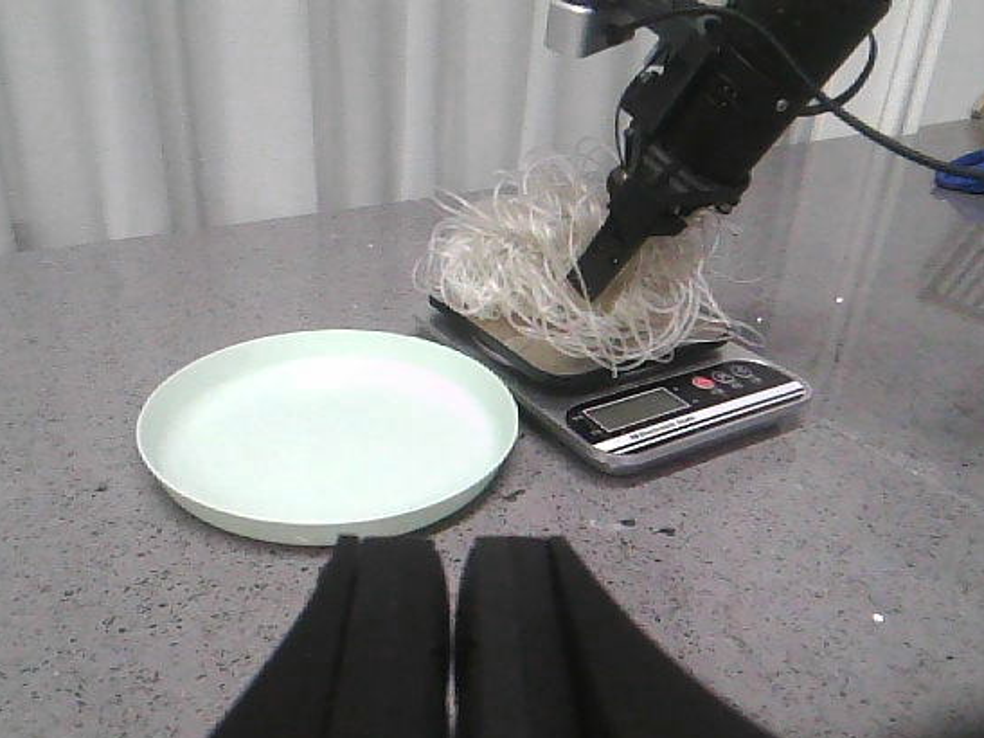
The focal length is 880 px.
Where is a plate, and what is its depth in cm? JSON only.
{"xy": [313, 436], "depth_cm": 44.9}
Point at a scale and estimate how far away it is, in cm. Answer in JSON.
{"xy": [661, 413], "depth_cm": 44.6}
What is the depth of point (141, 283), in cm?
63.0
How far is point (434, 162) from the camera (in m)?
0.839
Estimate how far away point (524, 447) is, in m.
0.450
